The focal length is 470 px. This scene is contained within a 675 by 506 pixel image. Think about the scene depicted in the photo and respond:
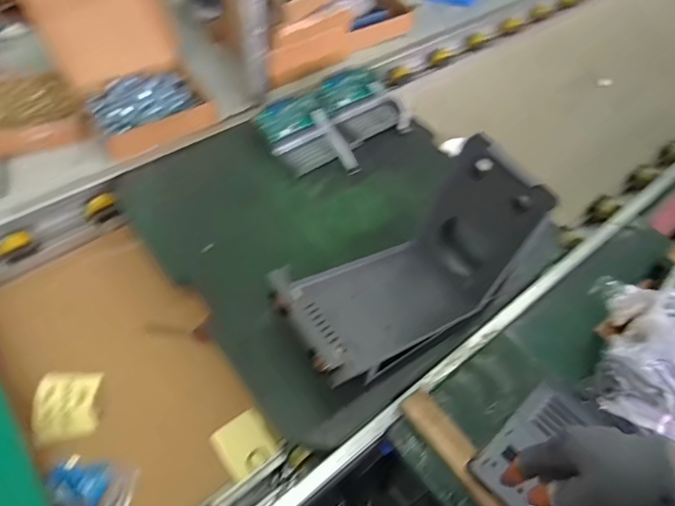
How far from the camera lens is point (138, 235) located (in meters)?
0.764

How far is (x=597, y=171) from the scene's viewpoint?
4.716 feet

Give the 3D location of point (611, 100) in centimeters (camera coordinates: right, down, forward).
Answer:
(71.5, -39.7, 122.8)

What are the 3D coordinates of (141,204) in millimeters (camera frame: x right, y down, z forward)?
(-329, -81, 790)

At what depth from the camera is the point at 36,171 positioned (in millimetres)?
818

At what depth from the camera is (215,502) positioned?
0.590 meters

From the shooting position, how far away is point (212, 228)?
0.757 meters

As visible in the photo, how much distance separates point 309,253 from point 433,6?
0.871 m

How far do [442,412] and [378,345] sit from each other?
120 mm

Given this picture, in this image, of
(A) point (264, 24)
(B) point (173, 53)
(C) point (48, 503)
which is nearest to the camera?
(C) point (48, 503)

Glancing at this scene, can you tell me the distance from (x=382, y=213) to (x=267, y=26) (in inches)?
15.55

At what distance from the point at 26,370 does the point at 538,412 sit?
69.3 cm

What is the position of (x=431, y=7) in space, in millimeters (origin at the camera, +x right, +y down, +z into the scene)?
(245, -640, 1227)

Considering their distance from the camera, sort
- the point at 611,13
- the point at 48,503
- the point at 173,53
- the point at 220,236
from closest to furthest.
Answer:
1. the point at 48,503
2. the point at 220,236
3. the point at 173,53
4. the point at 611,13

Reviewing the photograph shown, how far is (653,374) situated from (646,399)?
0.054 m

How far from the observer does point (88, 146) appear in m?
0.837

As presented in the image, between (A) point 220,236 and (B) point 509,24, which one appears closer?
(A) point 220,236

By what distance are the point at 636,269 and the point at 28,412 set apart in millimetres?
935

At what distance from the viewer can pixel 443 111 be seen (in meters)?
1.664

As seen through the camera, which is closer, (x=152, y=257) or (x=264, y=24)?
(x=152, y=257)

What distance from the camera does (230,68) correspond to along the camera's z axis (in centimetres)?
98.2

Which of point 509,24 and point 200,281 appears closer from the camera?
point 200,281

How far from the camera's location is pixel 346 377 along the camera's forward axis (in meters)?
0.581
